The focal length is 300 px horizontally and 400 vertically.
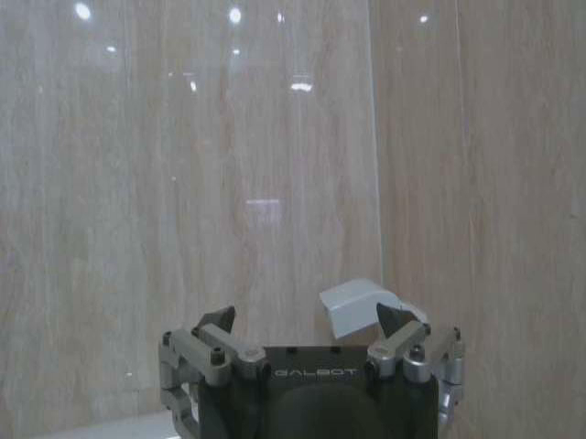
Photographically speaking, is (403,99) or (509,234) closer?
(509,234)

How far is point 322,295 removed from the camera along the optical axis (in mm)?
495

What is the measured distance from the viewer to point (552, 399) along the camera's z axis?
0.28 m

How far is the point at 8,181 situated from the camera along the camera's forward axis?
47.4 centimetres

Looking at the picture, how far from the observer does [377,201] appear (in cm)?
54.2

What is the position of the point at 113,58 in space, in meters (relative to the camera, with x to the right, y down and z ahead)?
(-0.321, -0.222, 0.513)

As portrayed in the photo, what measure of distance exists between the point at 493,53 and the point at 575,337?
22.8cm

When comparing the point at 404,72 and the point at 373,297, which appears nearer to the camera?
the point at 373,297

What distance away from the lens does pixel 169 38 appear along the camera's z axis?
0.53 m

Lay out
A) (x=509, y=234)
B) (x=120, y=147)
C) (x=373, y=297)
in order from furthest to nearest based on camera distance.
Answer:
(x=120, y=147), (x=373, y=297), (x=509, y=234)

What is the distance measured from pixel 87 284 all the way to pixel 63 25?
343 millimetres

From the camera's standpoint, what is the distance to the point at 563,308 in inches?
10.35

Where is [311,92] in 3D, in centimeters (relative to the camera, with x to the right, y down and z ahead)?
(3.0, -18.8, 55.0)

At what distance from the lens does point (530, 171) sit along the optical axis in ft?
0.94

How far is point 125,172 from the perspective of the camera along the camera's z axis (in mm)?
499

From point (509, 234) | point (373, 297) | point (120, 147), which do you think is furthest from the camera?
point (120, 147)

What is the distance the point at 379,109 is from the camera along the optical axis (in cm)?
56.2

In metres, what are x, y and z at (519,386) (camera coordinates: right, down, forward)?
(0.241, 0.129, 0.313)

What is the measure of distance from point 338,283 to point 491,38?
0.34 metres

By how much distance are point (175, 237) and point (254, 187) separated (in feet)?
0.48

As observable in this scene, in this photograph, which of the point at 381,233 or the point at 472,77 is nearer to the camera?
the point at 472,77

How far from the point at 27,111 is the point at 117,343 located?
0.33 metres

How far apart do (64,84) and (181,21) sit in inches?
8.49
